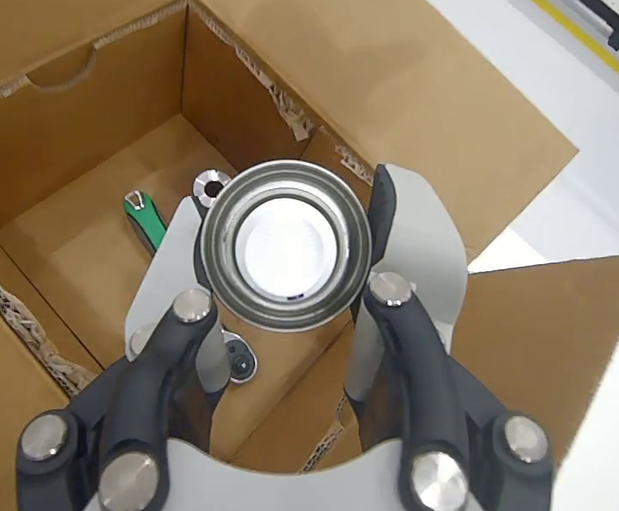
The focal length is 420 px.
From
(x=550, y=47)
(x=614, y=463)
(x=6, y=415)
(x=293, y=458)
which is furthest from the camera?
(x=550, y=47)

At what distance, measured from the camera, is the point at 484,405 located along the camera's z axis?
82 mm

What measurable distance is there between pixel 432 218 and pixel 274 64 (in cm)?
24.4

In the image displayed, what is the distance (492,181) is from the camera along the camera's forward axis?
0.300m

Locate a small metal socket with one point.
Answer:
(209, 187)

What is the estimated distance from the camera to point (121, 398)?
7.4 centimetres

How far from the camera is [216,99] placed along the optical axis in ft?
1.215

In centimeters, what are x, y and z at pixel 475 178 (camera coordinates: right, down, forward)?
(12.0, -5.2, 30.0)

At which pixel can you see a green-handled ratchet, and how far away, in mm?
(145, 219), 376 mm

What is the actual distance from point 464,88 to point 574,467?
418 mm

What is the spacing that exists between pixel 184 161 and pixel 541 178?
0.328 metres

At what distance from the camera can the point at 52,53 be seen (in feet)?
0.846

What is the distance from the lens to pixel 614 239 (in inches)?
57.01

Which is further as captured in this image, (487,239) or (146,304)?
(487,239)

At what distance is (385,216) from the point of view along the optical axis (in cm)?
10.0

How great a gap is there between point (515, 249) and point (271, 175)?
1.585 ft

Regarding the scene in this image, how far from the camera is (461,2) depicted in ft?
5.302

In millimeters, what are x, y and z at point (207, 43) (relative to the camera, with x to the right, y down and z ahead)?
(-87, -171, 323)

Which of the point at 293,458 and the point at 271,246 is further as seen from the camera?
the point at 293,458
